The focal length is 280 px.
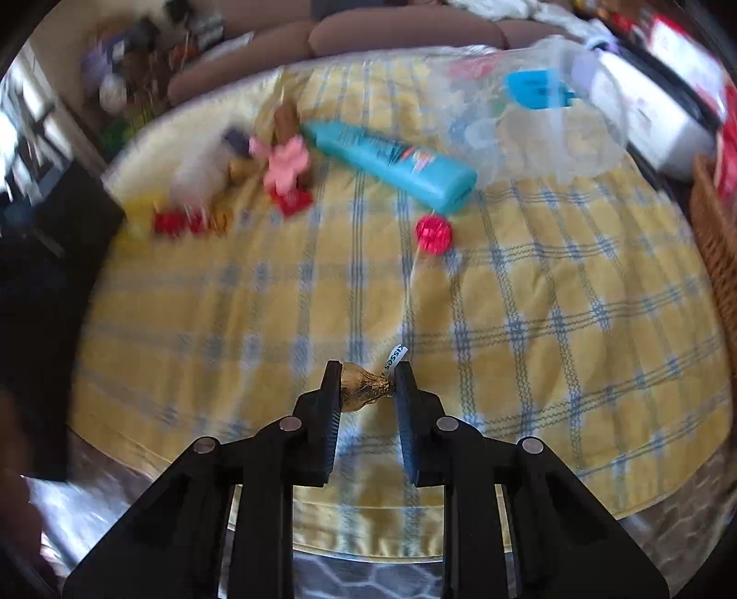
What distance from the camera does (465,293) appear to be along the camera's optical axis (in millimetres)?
148

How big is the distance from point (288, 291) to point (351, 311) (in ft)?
0.135

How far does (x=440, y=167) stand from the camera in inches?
6.22

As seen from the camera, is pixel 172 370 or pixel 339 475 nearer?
pixel 339 475

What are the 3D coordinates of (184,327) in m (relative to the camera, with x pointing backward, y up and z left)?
(-0.165, -0.021, 0.124)

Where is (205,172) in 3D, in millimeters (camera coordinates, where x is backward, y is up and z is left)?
(-186, 99, 129)

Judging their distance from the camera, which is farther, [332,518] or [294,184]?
[294,184]

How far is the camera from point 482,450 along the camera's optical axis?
0.064m

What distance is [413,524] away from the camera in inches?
3.96

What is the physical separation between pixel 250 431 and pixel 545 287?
0.182 m

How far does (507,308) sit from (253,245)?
6.57 inches

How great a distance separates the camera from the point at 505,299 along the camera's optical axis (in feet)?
0.469

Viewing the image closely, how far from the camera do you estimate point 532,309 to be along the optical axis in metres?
0.138

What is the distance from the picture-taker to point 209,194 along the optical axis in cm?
19.6

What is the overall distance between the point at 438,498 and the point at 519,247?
14.7cm

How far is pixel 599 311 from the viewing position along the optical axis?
127 mm

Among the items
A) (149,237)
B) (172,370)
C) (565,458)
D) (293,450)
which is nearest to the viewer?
(293,450)

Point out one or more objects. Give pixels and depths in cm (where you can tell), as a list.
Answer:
- teal tube (392,161): 17.2 cm
- yellow checked cloth (529,322): 13.5 cm
- red candy (433,235): 15.6 cm
- wicker basket (716,221)
- gold foil-wrapped chocolate (362,386): 12.0 cm
- flower clip (286,166): 19.5 cm
